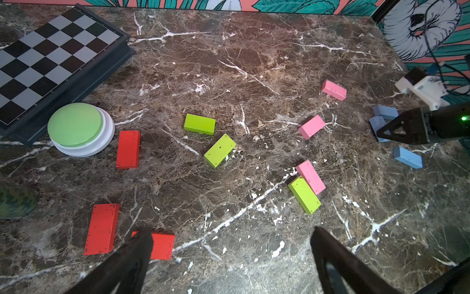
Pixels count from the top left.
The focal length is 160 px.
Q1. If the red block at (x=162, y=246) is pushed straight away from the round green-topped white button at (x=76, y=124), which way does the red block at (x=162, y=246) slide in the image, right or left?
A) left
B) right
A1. B

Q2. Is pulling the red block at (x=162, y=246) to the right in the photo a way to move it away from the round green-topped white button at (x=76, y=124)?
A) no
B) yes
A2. B

